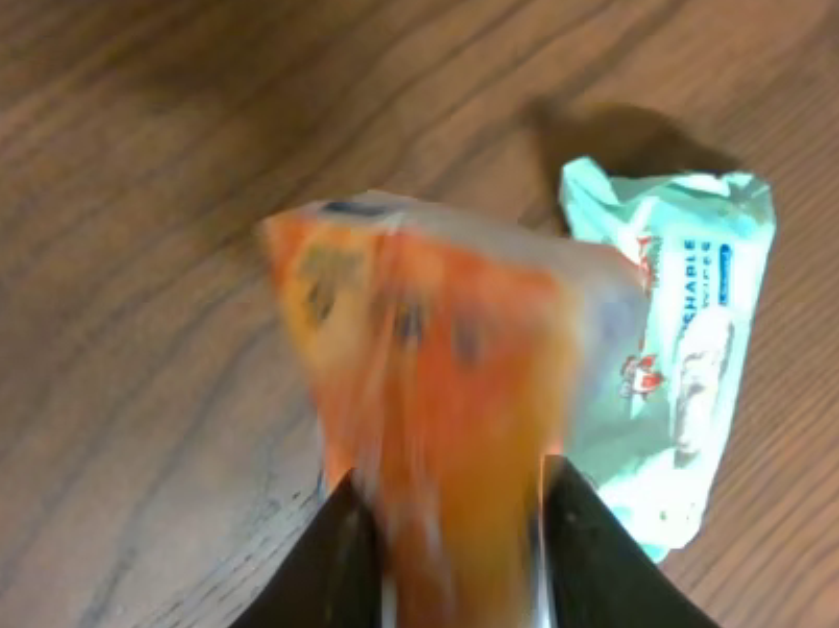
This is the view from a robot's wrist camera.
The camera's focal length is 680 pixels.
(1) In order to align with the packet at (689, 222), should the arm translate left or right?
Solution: Right
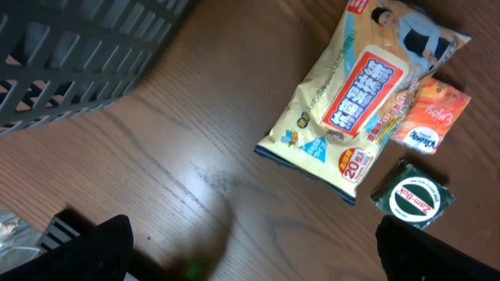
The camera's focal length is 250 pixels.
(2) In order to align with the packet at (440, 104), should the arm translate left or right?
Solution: Right
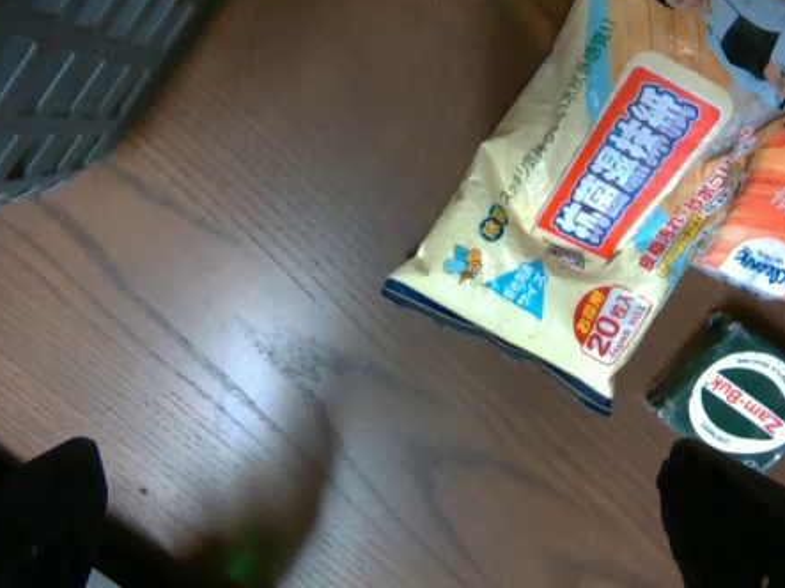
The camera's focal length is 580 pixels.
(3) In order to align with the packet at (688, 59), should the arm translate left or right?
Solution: Right
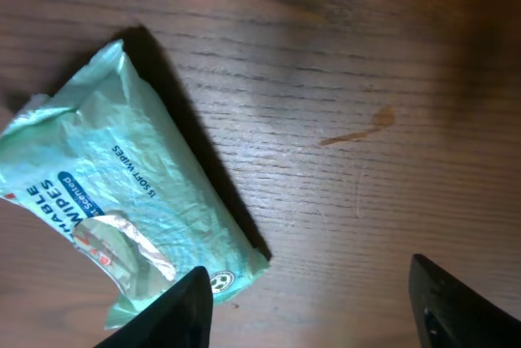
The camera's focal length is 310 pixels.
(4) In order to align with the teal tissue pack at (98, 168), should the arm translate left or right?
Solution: Left
